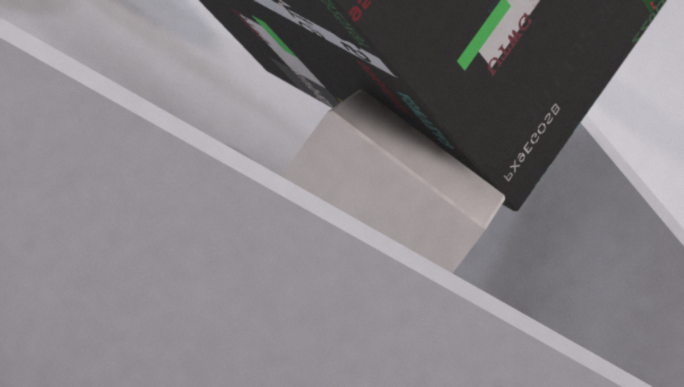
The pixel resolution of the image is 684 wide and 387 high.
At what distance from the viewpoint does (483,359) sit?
48.9 cm

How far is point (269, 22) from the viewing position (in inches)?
27.33

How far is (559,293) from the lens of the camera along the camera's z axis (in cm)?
74.4

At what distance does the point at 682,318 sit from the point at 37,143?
0.965 ft

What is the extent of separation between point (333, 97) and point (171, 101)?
0.06 metres

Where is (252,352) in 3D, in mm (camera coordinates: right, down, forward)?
(-18, 33, 474)

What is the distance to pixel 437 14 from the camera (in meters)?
0.64

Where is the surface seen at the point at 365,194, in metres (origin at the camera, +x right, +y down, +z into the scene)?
(0.007, 0.000, 0.644)

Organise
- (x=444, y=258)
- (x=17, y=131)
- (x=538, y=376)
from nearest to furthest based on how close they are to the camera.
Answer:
(x=17, y=131)
(x=538, y=376)
(x=444, y=258)

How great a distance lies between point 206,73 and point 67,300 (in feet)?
1.26

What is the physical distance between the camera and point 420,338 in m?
0.48

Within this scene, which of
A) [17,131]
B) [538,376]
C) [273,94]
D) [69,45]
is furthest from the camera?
[273,94]

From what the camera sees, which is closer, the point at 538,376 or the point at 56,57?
the point at 56,57

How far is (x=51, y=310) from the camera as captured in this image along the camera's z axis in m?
0.46

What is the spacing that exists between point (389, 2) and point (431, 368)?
16.4 centimetres

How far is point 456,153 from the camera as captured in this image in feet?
2.26

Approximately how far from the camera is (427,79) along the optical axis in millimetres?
651

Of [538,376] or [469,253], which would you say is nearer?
[538,376]

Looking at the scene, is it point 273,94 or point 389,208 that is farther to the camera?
point 273,94

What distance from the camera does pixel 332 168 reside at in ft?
2.11

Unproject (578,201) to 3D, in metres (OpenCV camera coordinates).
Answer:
(0.078, 0.003, 0.760)

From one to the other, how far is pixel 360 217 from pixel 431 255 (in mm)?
22

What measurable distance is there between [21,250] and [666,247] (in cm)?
30.4
